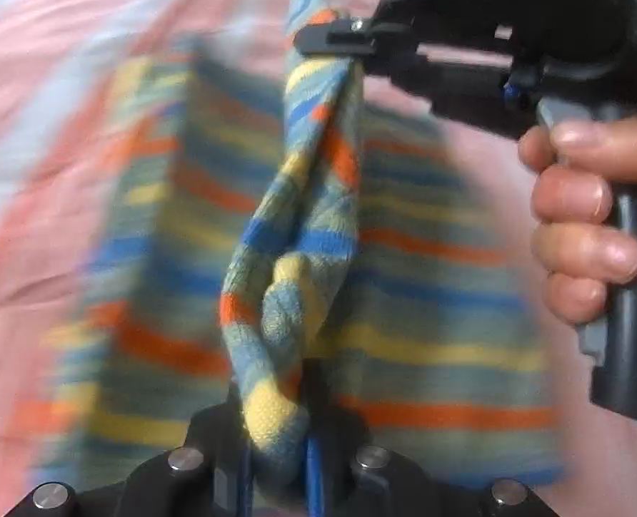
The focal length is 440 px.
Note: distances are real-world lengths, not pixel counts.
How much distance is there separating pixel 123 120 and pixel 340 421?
0.174m

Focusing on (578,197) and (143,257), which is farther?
(143,257)

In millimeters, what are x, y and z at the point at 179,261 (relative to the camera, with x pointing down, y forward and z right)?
(1, 155, -50)

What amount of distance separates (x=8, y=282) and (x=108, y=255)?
38 millimetres

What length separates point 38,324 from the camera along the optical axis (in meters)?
0.119

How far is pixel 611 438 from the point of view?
216 millimetres

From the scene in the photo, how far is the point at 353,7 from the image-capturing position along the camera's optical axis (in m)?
0.543

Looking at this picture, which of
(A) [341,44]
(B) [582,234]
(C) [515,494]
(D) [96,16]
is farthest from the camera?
(D) [96,16]

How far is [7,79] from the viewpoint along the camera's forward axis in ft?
0.576

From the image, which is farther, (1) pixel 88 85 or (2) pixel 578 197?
(1) pixel 88 85

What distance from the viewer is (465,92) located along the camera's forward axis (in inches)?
7.51

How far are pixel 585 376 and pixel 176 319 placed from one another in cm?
24.9

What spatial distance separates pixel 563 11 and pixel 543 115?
41 mm

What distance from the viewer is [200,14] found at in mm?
308

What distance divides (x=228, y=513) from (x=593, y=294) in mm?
118

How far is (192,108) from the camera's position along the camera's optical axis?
0.213 metres

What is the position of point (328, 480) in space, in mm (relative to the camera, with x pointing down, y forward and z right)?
(40, 73, 3)

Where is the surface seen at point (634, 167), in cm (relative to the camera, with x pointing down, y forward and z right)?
(-2.8, 11.0, 10.0)

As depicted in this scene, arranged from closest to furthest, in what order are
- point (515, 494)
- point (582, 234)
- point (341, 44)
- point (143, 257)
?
point (515, 494), point (582, 234), point (143, 257), point (341, 44)

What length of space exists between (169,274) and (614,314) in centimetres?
15.0

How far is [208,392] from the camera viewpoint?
0.131 meters

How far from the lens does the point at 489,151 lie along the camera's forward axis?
384 millimetres

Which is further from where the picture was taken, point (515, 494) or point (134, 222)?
point (134, 222)
